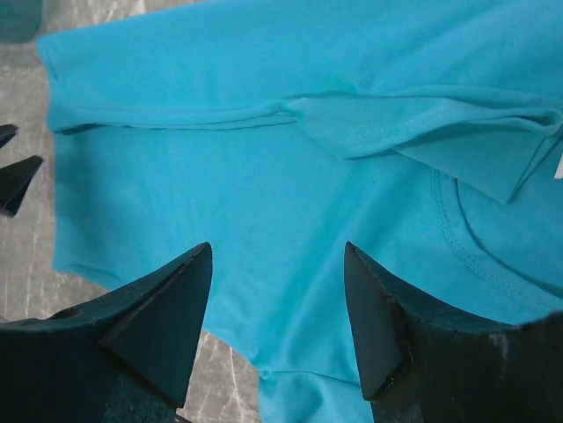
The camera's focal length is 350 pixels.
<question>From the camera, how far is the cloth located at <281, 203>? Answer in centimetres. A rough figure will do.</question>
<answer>Estimated at 29 cm.</answer>
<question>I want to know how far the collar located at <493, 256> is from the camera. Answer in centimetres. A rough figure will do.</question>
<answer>Roughly 21 cm from the viewpoint.</answer>
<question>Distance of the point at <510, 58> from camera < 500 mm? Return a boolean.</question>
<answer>true</answer>
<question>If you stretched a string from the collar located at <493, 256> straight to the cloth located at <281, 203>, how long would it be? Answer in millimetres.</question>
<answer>Best guess: 156 mm.</answer>
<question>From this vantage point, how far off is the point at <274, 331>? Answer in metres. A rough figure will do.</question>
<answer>Around 0.31 m.</answer>
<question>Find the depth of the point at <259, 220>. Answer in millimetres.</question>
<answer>Approximately 303 mm.</answer>
